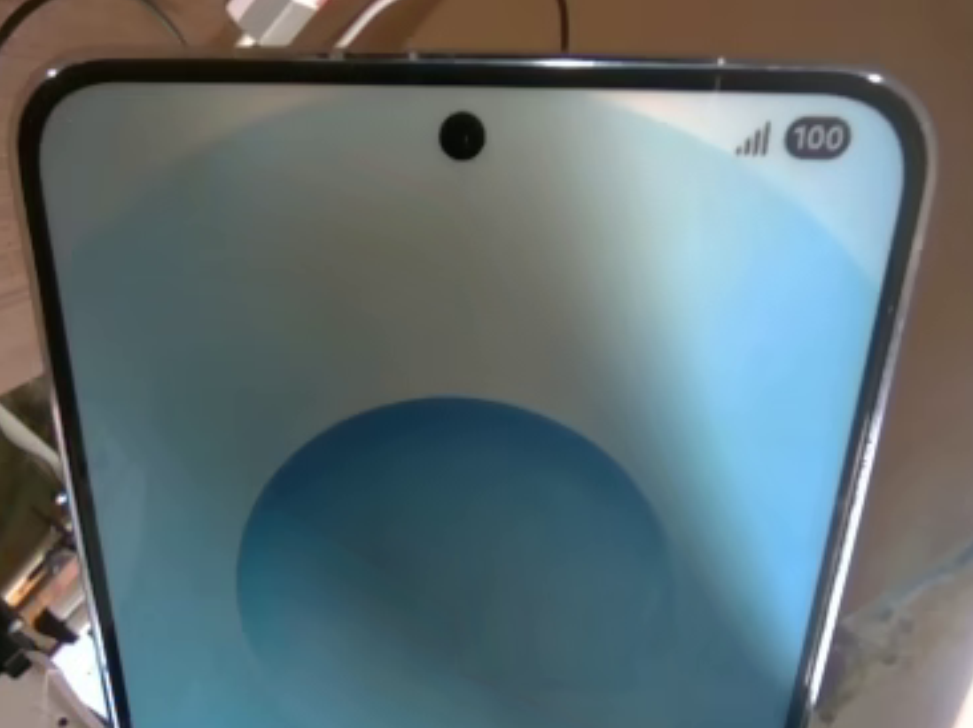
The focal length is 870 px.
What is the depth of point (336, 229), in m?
0.07
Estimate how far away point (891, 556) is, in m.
0.92
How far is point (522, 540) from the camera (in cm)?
8.1
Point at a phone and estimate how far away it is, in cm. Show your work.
Location: (469, 301)
Opposite edges: (75, 504), (857, 504)
Size in pixels = 857 - 75 = 782 px
Actual size: about 7.1 cm
Depth = focal length * actual size / size in pixels = 870 * 7.1 / 782 = 7.9 cm
